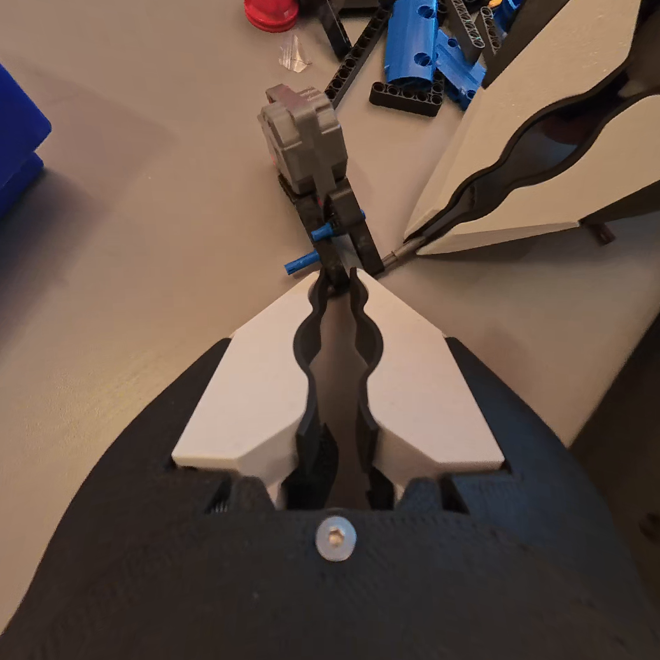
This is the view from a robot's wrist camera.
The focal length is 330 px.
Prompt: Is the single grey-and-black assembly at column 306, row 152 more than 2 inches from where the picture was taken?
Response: Yep.

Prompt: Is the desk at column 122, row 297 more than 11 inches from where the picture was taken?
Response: Nope.

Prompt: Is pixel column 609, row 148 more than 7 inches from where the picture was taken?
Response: Nope.

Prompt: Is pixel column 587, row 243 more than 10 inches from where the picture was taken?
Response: Nope.

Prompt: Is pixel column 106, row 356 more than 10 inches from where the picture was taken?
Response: Nope.

